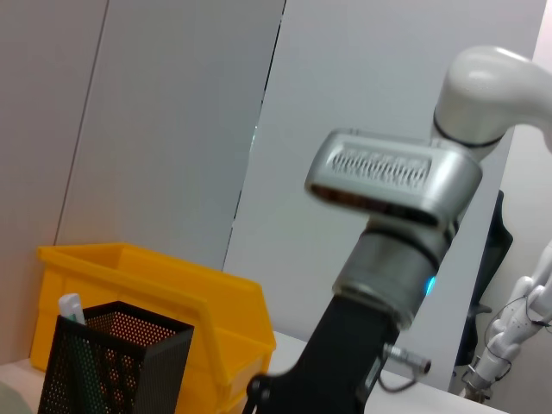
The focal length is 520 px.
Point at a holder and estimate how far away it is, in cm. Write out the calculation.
Location: (113, 366)
Edges: (50, 351), (182, 378)
Size in the image = sqrt((182 - 50)^2 + (378 - 351)^2) = 135 px
Real size: about 9.7 cm
Distance from the camera = focal length * real size / size in the image = 520 * 9.7 / 135 = 37.4 cm
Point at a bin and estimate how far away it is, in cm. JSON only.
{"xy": [172, 297], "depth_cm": 45.9}
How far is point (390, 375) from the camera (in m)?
0.764
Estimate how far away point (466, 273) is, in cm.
80.2
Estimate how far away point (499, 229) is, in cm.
246.7
